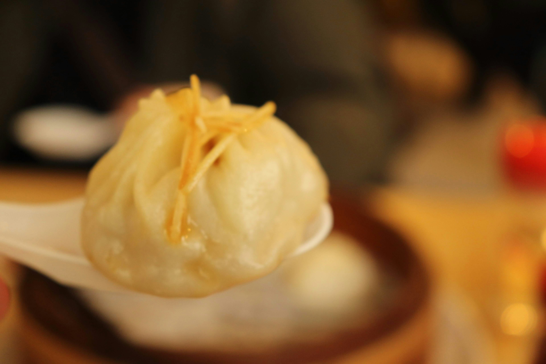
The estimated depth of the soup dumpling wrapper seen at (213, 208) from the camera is 14 centimeters.
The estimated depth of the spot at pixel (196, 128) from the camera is 14 centimeters.
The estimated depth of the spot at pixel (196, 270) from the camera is 14 centimeters.
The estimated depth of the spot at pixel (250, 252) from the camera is 14 centimeters.
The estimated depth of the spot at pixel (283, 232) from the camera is 14 centimeters.
